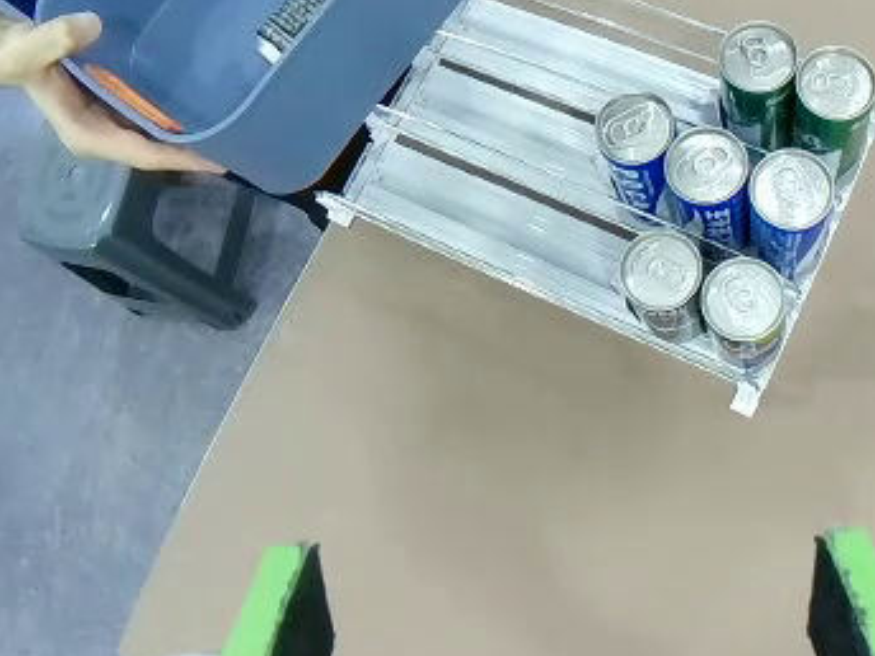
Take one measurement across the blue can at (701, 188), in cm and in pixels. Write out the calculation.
Actual size ~ 4.6 cm
Edge pixels: (670, 188), (746, 188)
Size in the image = 746 - 670 = 76 px
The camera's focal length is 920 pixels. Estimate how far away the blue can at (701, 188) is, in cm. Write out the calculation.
Depth = focal length * actual size / size in the image = 920 * 4.6 / 76 = 55.7 cm
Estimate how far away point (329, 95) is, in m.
0.453
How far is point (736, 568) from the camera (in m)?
0.621
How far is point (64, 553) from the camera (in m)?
1.660
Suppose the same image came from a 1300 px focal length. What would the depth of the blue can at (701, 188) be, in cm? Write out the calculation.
Depth = focal length * actual size / size in the image = 1300 * 4.6 / 76 = 78.7 cm
